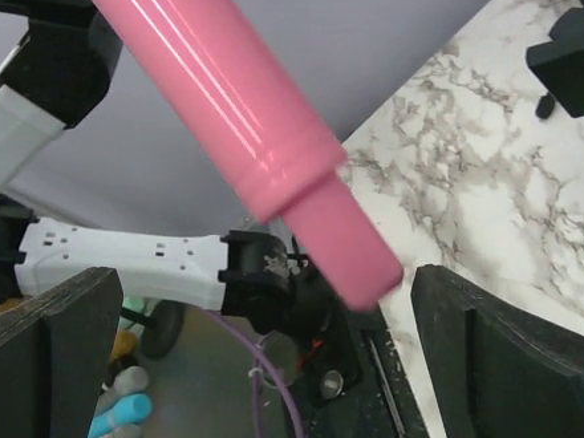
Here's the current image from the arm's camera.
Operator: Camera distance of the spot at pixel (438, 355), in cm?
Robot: I'd estimate 12.8cm.
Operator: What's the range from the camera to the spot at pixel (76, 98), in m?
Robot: It's 0.345m away.
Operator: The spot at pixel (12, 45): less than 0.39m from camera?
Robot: No
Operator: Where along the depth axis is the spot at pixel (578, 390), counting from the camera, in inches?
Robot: About 2.6in.
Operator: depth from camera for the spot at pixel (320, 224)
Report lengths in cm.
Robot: 13.7cm or so.
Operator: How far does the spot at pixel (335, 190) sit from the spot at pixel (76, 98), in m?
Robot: roughly 0.269m
